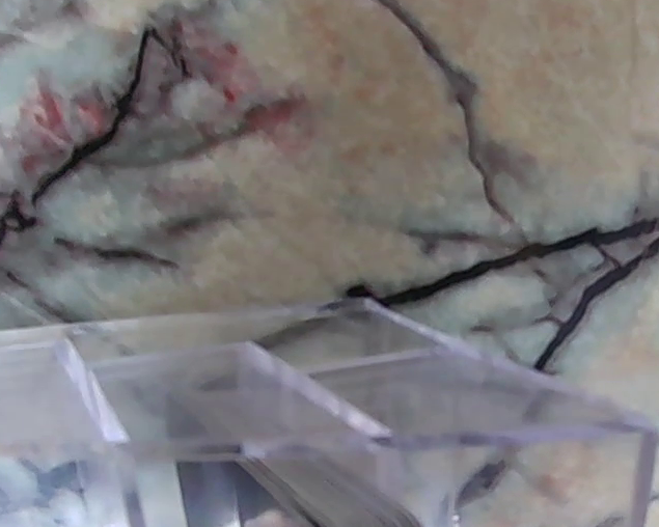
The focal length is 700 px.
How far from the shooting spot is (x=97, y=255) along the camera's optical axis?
0.127m

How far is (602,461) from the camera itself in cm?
15.3

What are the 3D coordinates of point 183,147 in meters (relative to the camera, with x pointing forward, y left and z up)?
(0.126, 0.027, 0.022)

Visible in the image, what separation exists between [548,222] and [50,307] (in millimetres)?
102

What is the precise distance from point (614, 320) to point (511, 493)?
4.7cm

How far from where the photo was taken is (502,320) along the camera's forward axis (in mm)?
142

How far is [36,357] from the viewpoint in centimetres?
11.9

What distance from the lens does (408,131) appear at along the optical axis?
13.2cm

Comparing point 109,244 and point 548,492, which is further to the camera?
point 548,492

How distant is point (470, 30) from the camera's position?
5.13 inches

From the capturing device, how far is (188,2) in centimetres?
12.1

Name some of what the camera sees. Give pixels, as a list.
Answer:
- clear plastic box (518, 442)

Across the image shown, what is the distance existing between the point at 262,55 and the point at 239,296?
46 millimetres

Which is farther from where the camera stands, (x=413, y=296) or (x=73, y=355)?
(x=413, y=296)

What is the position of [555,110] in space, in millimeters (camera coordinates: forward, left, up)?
(136, -46, 32)

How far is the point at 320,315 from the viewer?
136 mm

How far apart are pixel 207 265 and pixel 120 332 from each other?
0.070 feet
